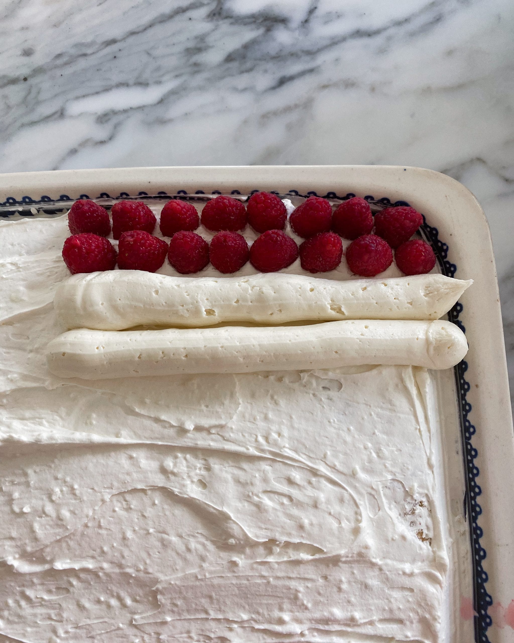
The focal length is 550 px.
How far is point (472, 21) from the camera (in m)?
0.304
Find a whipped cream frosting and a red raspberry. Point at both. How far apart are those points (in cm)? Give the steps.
Whipped cream frosting: at (256, 348), depth ≈ 21.9 cm
Red raspberry: at (88, 253), depth ≈ 22.7 cm
Offset in the image plane ≈ 7.9 cm
Depth offset = 22.7 - 21.9 = 0.8 cm
Distance = sqrt(offset in the image plane^2 + depth offset^2) = sqrt(7.9^2 + 0.8^2) = 7.9 cm
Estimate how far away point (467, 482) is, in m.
0.234
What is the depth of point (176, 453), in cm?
21.8
